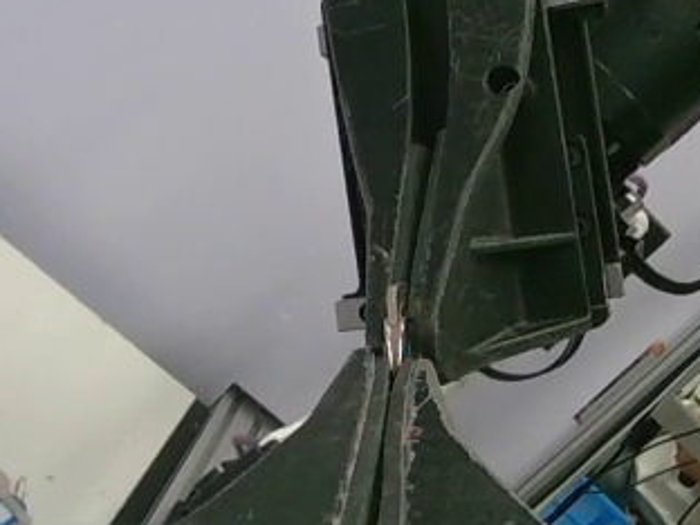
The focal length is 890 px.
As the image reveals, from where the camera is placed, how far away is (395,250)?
17.5 cm

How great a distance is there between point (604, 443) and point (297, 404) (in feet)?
1.014

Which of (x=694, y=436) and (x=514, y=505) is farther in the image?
(x=694, y=436)

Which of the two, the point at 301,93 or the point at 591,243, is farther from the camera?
the point at 301,93

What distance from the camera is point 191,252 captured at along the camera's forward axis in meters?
0.876

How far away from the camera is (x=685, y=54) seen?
0.931 ft

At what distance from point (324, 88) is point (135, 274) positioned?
0.265 m

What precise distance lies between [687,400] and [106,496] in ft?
1.825

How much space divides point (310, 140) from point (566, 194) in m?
0.623

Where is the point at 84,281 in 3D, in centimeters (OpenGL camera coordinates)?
(-26.2, -1.9, -89.8)

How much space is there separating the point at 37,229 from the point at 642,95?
72.3cm

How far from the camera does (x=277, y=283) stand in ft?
2.868

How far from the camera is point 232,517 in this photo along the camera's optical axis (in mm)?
82

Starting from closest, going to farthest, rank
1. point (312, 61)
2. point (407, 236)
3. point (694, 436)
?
point (407, 236), point (312, 61), point (694, 436)

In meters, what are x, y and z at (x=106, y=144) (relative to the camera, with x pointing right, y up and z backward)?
(-0.228, 0.111, -0.854)

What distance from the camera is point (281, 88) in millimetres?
818

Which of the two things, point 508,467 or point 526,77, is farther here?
point 508,467

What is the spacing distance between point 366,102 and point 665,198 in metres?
0.641

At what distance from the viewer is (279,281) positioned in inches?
34.37

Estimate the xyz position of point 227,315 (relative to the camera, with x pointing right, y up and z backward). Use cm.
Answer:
(-12.0, -5.2, -89.1)

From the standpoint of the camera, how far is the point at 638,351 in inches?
33.02

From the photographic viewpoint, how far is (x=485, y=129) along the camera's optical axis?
0.195 m

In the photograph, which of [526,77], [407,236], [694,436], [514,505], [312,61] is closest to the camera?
[514,505]
